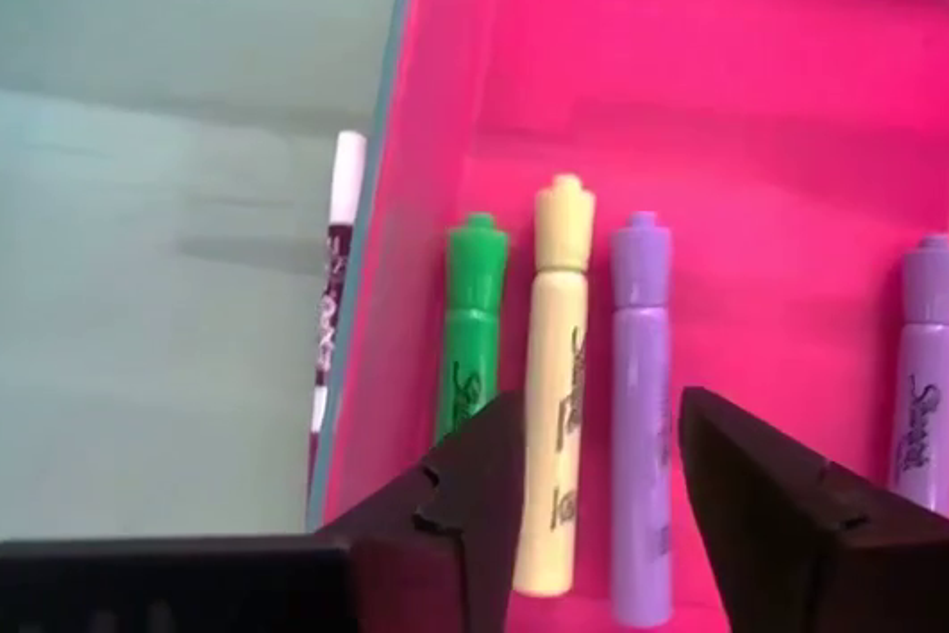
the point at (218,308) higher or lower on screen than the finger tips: higher
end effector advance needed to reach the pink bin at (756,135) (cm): 10
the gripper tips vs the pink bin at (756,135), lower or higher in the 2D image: lower
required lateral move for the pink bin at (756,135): right
